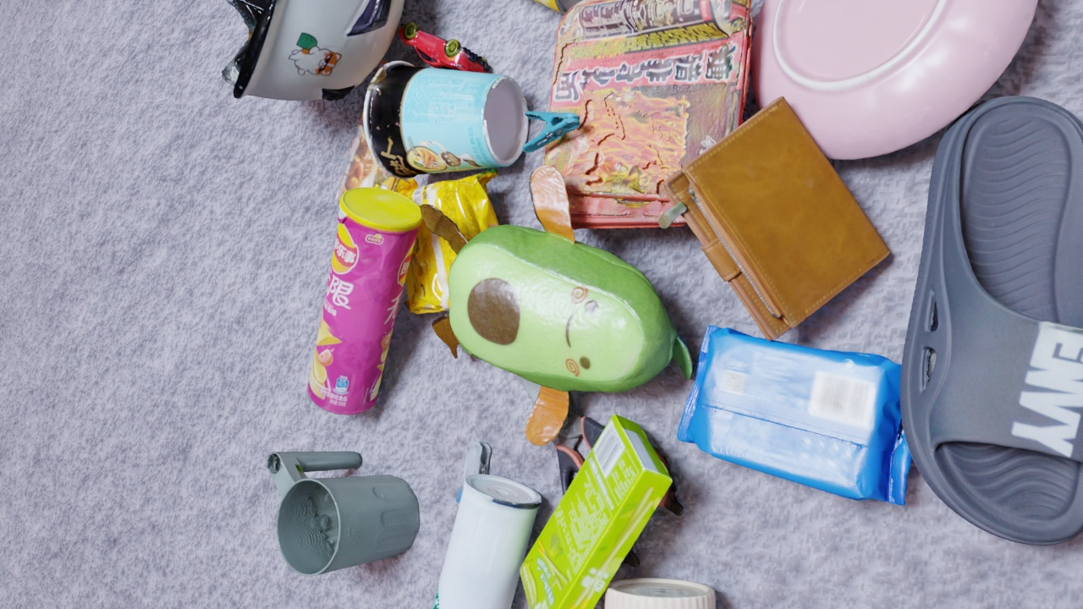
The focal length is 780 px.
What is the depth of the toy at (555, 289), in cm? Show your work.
Edge pixels: (423, 204), (554, 438)
Real size across the line of sight ≈ 21.0 cm
Size in pixels = √((554 - 423)² + (438 - 204)²) = 268 px
Depth = focal length · real size / size in pixels = 780 · 21.0 / 268 = 61.1 cm
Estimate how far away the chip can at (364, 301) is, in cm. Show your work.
Edge pixels: (384, 189), (345, 415)
Real size across the line of sight ≈ 21.1 cm
Size in pixels = √((384 - 345)² + (415 - 189)²) = 229 px
Depth = focal length · real size / size in pixels = 780 · 21.1 / 229 = 71.9 cm
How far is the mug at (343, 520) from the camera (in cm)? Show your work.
Edge pixels: (277, 513), (419, 513)
Real size across the line of sight ≈ 13.2 cm
Size in pixels = 419 - 277 = 142 px
Depth = focal length · real size / size in pixels = 780 · 13.2 / 142 = 72.5 cm
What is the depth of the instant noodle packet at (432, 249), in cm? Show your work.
Edge pixels: (443, 180), (443, 311)
Real size across the line of sight ≈ 12.0 cm
Size in pixels = 311 - 180 = 131 px
Depth = focal length · real size / size in pixels = 780 · 12.0 / 131 = 71.5 cm
